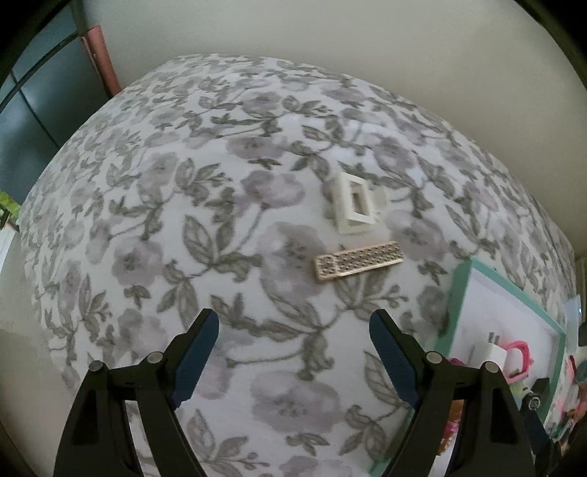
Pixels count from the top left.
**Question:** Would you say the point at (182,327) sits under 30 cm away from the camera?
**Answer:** yep

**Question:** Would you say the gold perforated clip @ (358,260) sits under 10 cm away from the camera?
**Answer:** nope

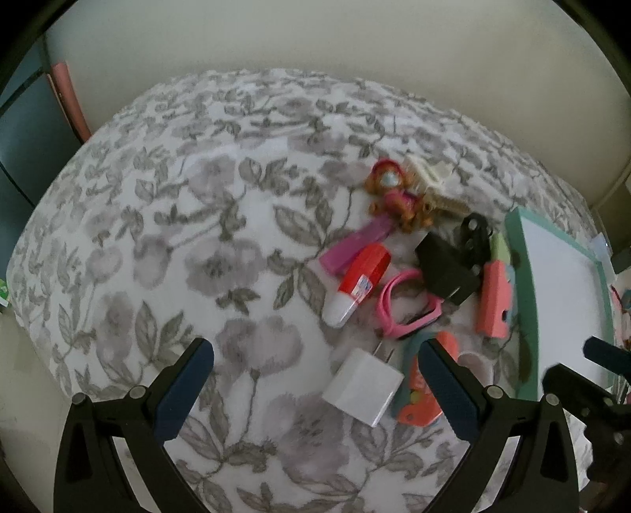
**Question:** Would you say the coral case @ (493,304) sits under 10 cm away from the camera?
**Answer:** nope

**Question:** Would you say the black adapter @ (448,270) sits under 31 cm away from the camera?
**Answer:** yep

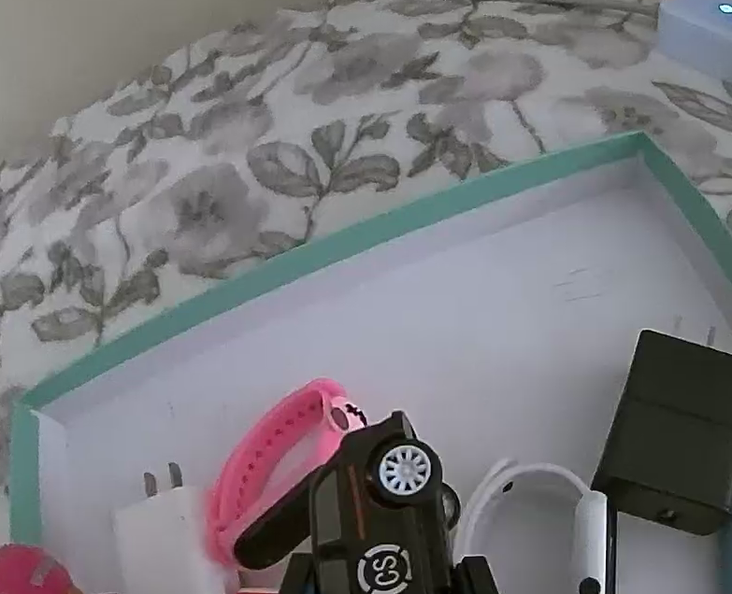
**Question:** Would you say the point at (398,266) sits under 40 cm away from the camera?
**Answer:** yep

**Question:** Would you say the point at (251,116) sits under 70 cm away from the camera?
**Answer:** yep

